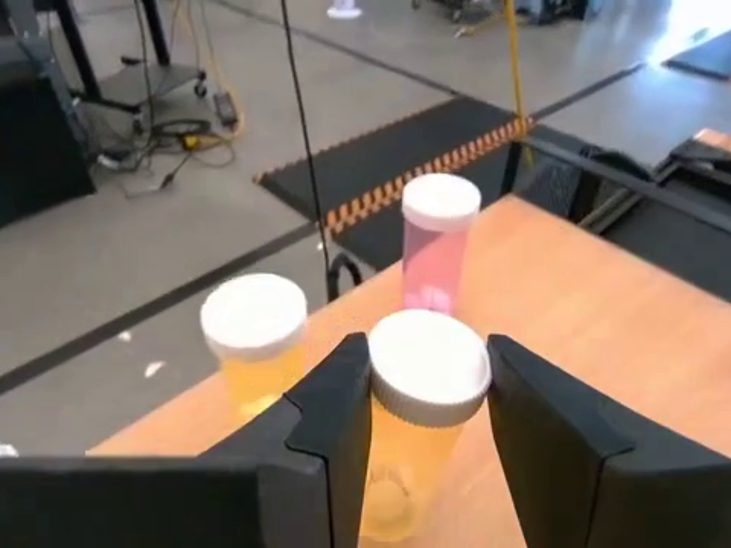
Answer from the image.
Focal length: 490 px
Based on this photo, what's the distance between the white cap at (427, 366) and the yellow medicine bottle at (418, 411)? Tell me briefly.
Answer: Close to 0.01 meters.
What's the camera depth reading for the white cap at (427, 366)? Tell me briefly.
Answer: Looks like 0.10 meters.
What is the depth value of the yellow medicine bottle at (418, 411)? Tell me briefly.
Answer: Its depth is about 0.09 meters.
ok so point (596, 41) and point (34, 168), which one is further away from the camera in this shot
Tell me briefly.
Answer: Point (596, 41), by depth.
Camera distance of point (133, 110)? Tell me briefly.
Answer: Close to 2.52 meters.
